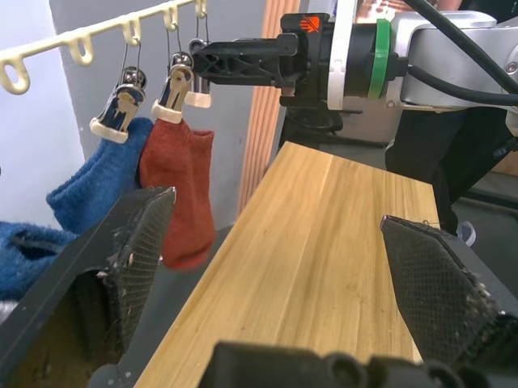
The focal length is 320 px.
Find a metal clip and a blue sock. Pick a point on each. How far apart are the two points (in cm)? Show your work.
Metal clip: pixel (166, 109), depth ≈ 19.3 cm
Blue sock: pixel (85, 198), depth ≈ 19.1 cm
Offset in the image plane ≈ 7.3 cm
Depth offset = 19.3 − 19.1 = 0.2 cm
Total distance = √(offset in the image plane² + depth offset²) = √(7.3² + 0.2²) = 7.3 cm
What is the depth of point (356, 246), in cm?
41.5
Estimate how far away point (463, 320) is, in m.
0.066
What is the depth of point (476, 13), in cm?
17.7
